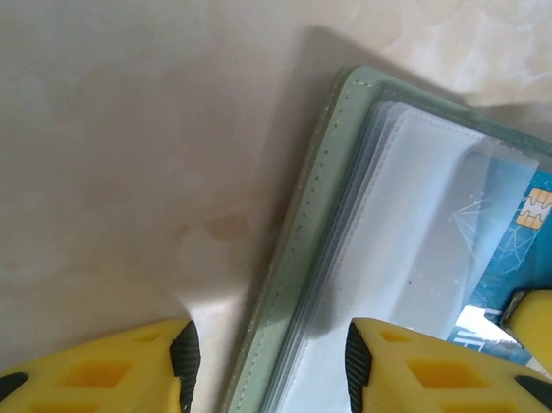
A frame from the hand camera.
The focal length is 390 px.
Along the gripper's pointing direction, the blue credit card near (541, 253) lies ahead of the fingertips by 2.5 cm.
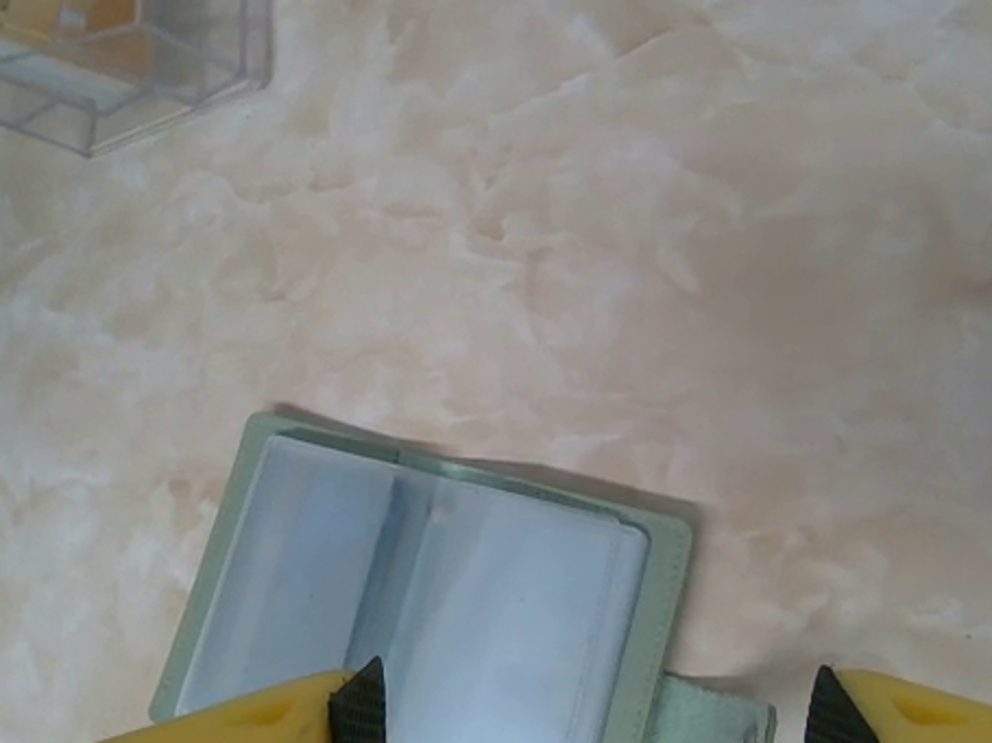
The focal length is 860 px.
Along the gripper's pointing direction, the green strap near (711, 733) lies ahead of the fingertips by 9.2 cm.
